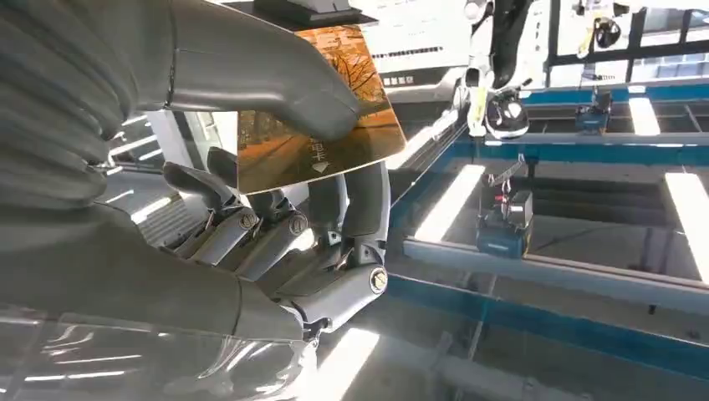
1. How much distance separates the camera from point (521, 352)?
About 6.4 feet from the camera.
2. I'm checking: point (624, 357) further than 9.7 feet from the camera? (Y/N)
N
3. How far is point (660, 283) from point (574, 279)?
Close to 1.2 feet.
4. Report the depth value at point (574, 279).
6.7 feet or so.
5. How far would I have to move to get from point (521, 352) to point (462, 359) in a straight line?
About 1.0 feet apart.
